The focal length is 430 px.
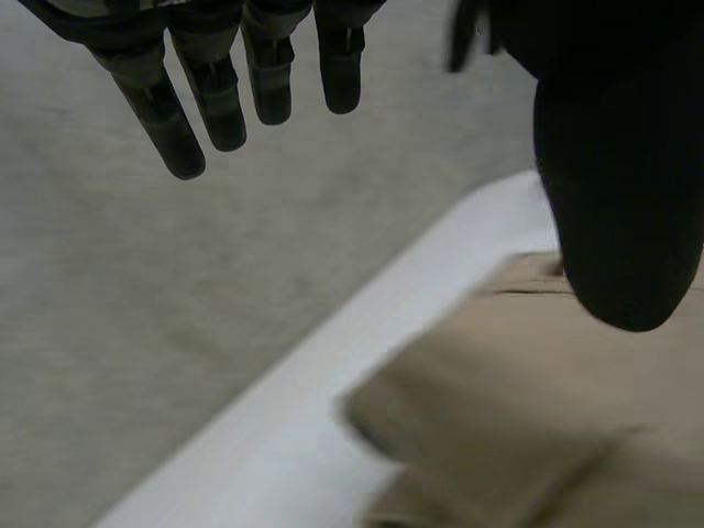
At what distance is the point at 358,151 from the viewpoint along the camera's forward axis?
75.4cm

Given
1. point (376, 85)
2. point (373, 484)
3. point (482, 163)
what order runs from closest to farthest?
point (373, 484) → point (376, 85) → point (482, 163)

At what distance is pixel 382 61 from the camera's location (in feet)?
2.65

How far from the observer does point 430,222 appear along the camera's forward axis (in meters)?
0.82

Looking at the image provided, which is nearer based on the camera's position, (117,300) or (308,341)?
(117,300)

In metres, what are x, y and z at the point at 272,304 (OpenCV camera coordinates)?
(-0.119, 0.054, 0.639)

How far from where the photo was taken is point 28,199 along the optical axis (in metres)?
0.50

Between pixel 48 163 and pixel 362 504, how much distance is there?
519 mm

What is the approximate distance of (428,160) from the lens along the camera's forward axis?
84.3 cm

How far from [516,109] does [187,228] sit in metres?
0.81

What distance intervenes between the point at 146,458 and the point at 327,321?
30.0 centimetres

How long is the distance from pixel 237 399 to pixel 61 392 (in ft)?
0.68

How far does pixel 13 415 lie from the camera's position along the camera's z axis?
466 mm

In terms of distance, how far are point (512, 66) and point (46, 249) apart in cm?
101.4

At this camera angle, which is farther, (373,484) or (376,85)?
(376,85)

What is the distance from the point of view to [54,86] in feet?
1.72

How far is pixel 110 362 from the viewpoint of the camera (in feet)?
1.71

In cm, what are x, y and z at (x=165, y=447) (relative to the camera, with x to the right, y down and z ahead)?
(-23.6, 22.6, 54.0)

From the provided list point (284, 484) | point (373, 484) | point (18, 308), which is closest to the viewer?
point (373, 484)

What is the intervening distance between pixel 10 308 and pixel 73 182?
6.37 inches

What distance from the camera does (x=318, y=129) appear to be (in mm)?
717

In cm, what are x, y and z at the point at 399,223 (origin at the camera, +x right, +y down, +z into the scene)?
(8.5, -8.0, 78.5)

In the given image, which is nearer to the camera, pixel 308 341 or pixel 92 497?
pixel 92 497
